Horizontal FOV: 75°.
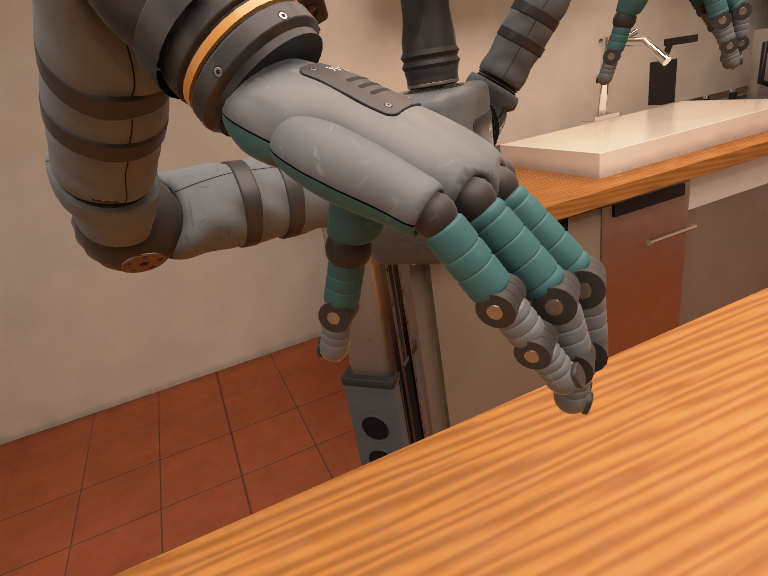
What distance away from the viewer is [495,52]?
779mm

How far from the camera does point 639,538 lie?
44.3 centimetres

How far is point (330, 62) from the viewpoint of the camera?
200.5cm

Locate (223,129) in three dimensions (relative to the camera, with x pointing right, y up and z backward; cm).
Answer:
(-6.3, 6.2, -19.6)

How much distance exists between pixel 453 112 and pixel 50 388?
2.569 m

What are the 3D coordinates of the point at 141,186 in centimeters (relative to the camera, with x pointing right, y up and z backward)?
(-15.5, 6.5, -32.0)

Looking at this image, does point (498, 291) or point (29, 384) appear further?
point (29, 384)

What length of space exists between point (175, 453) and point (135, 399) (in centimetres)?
61.7

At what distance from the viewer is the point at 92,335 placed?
2.401 meters

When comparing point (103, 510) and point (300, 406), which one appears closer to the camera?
point (103, 510)

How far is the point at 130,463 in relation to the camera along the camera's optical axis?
6.894 ft

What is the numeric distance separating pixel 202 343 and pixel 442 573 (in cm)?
240.8

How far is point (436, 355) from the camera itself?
1.497 m

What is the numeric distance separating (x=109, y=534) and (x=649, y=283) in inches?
82.09

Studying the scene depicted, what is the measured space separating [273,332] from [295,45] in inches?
105.31

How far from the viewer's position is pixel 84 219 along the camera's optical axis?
33.3 centimetres

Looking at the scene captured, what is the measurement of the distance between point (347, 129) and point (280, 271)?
2573mm

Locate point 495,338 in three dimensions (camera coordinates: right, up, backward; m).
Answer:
(0.343, -0.155, -1.538)

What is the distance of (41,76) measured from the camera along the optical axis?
250 millimetres

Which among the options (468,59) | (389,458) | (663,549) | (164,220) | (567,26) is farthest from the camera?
(567,26)

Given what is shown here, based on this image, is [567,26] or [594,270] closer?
[594,270]

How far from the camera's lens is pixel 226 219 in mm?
414

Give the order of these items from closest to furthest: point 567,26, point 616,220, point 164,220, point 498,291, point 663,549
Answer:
point 498,291, point 164,220, point 663,549, point 616,220, point 567,26
